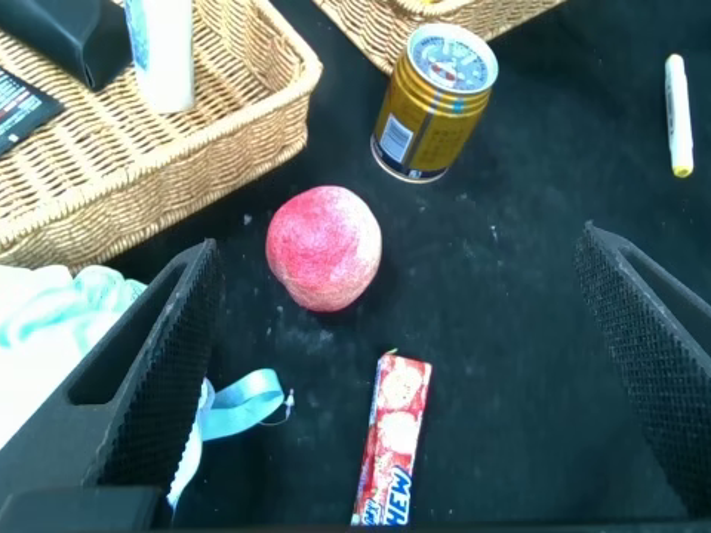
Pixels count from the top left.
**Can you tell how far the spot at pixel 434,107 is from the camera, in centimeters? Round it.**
About 30 cm.

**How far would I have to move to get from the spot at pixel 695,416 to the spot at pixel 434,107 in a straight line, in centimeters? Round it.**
I'd say 25 cm.

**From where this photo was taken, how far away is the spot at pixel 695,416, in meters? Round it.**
Roughly 0.08 m from the viewpoint.

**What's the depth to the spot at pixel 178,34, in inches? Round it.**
11 in, roughly.

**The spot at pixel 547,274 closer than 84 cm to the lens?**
yes

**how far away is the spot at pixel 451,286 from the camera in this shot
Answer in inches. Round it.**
Its depth is about 13 in.

